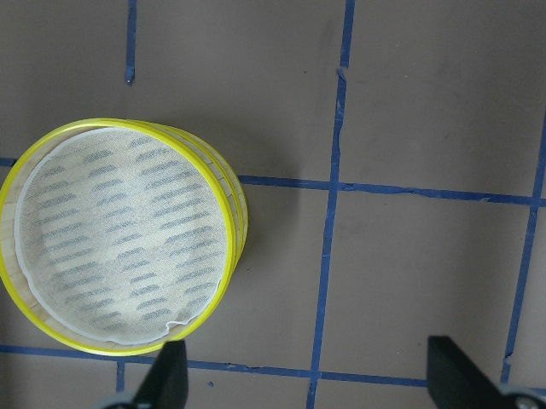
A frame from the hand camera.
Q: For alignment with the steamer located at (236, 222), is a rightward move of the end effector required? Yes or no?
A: No
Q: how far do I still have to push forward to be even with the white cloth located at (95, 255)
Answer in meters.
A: Estimated 0.232 m.
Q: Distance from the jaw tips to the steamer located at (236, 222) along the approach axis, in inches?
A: Still 8.8 in.
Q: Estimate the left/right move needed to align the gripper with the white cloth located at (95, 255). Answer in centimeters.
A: It's 19.1 cm to the left.
